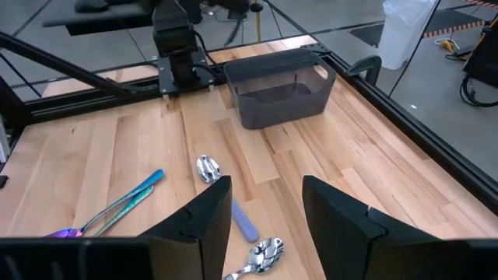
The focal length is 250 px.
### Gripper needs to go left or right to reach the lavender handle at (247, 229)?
left

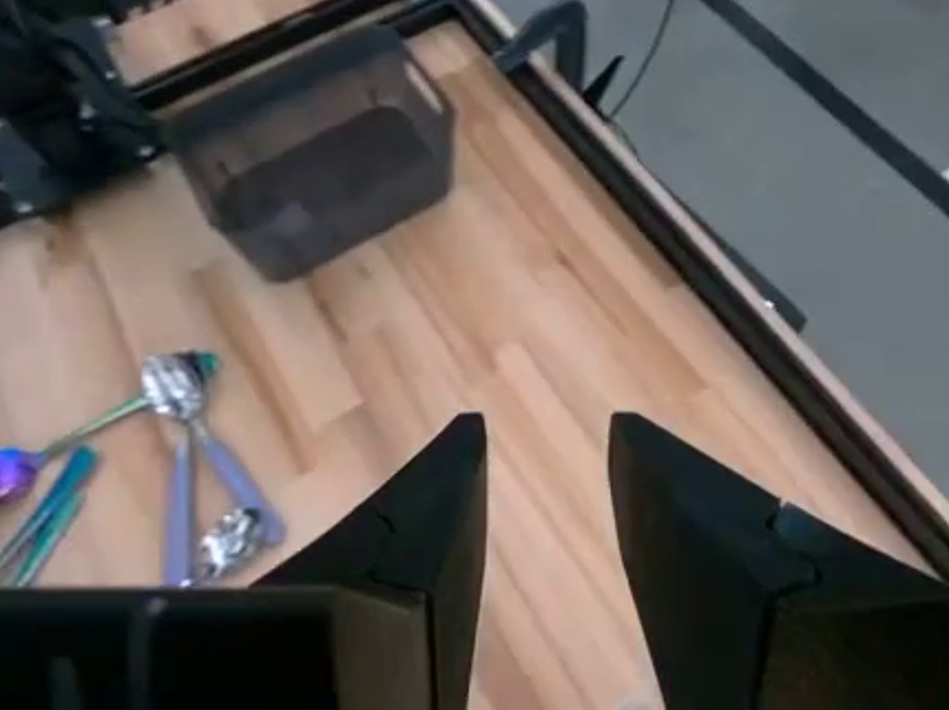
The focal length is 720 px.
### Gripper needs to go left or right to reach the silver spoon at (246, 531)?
left

